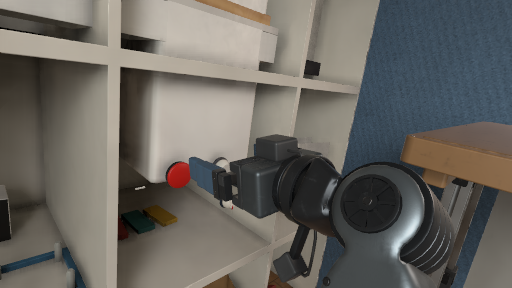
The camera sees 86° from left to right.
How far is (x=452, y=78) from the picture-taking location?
42.52 inches

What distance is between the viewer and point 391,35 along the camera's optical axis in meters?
1.22

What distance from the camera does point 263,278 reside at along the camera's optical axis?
980mm

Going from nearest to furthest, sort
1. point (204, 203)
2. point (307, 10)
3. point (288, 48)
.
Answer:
point (307, 10), point (288, 48), point (204, 203)

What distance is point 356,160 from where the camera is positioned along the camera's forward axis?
138.1 cm

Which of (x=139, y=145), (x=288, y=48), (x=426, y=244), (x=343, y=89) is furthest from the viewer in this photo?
(x=343, y=89)

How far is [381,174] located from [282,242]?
0.87 meters

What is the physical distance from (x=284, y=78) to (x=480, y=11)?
84.0cm

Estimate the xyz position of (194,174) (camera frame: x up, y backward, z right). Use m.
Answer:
(-0.038, -0.344, -0.077)

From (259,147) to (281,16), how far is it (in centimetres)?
67.1

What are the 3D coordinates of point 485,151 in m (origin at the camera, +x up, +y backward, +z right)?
(-0.007, -0.261, 0.218)

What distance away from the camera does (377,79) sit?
1279mm

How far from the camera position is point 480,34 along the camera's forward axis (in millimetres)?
1011

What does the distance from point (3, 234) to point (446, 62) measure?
160.7cm

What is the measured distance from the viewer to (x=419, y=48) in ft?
3.78

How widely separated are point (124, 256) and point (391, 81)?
1.24 metres

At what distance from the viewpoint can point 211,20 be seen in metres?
0.65

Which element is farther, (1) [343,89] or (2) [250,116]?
(1) [343,89]

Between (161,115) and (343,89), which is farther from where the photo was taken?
(343,89)

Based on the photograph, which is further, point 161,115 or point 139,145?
point 139,145

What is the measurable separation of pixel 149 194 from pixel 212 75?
77.2 cm

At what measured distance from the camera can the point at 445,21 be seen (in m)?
1.08

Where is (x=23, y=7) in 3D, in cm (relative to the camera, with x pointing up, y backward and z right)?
(20.7, -41.7, -35.3)
